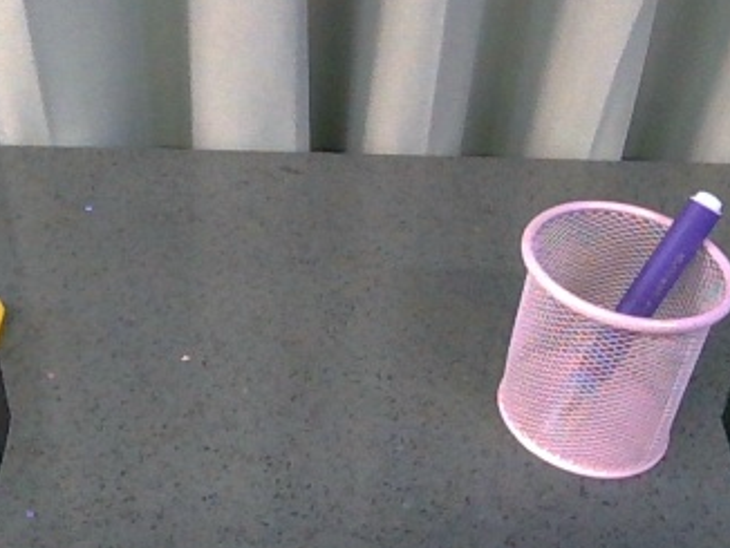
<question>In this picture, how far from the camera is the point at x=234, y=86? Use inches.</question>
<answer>around 24.7 inches</answer>
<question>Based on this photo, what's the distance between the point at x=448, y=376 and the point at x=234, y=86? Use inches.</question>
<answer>around 10.9 inches</answer>
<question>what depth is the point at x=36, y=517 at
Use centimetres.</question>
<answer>around 37.9 centimetres</answer>
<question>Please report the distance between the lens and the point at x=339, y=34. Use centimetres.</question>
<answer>around 64.7 centimetres</answer>
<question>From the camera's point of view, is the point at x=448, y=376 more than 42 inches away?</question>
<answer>no</answer>
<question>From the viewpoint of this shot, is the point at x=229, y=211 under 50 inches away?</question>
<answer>yes</answer>
